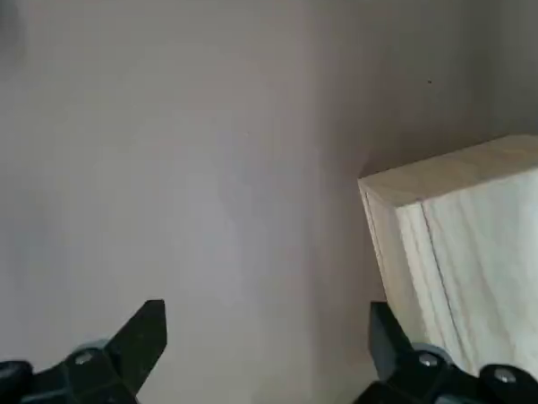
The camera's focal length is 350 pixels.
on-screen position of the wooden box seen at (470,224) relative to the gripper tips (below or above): above
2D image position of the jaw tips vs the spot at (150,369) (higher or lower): higher
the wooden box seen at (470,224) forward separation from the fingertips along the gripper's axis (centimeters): 22.3
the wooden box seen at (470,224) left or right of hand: right
